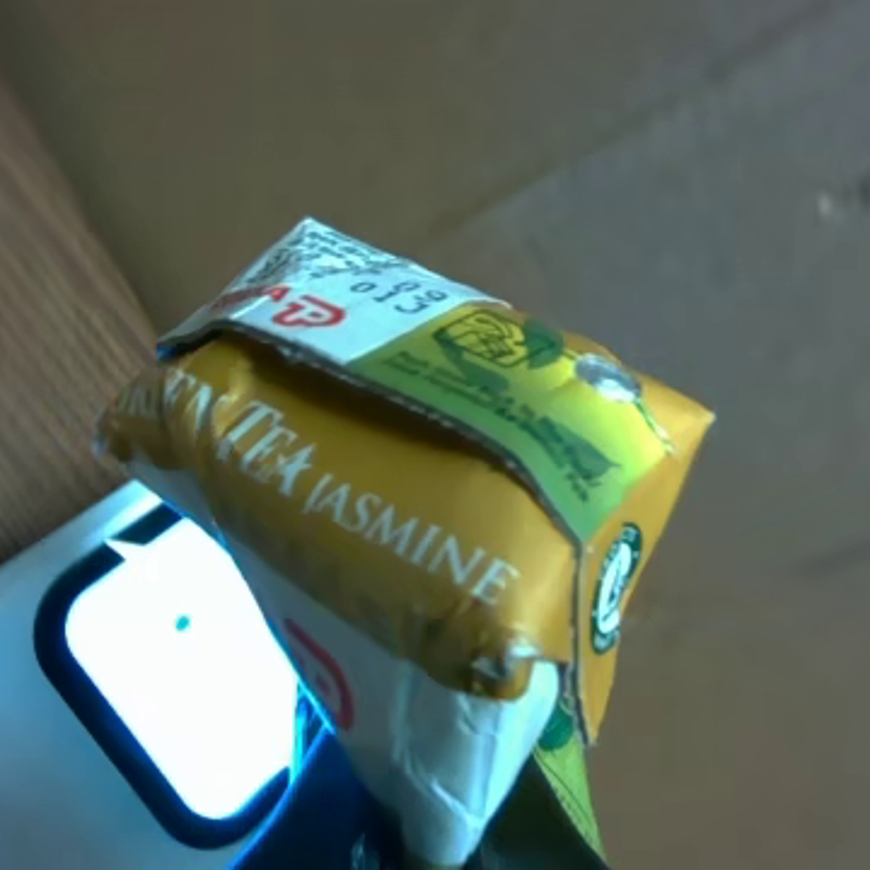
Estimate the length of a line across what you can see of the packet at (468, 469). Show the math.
Real size ~ 4.1 cm
Opposite edges: (275, 631), (607, 354)
Size in the image = sqrt((607 - 275)**2 + (631 - 354)**2) = 432 px
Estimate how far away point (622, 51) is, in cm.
21.6
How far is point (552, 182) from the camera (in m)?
0.24
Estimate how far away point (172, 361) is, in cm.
8.0
